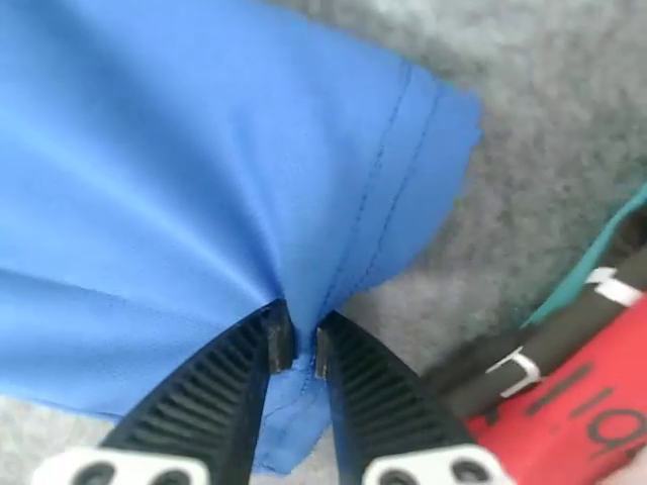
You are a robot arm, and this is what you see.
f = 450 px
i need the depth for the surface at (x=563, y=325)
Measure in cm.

I'd estimate 10.7 cm.

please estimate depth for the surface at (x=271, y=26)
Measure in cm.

About 9.9 cm from the camera.

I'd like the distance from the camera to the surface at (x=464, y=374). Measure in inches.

Roughly 5.4 in.

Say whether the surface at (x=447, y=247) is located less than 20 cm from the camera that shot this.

Yes

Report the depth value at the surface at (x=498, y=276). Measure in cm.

I'd estimate 13.4 cm.

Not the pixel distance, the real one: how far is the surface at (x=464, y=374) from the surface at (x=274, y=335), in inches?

Just about 2.3 in.

